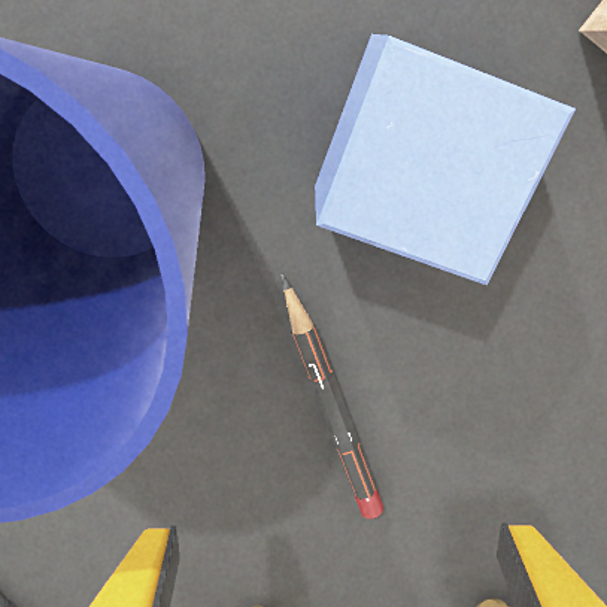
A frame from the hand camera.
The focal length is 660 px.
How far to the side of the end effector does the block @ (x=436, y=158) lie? right: 2.2 cm
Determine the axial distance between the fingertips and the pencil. 6.9 cm
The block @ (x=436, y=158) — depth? 14.9 cm
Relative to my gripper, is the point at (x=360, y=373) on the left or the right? right
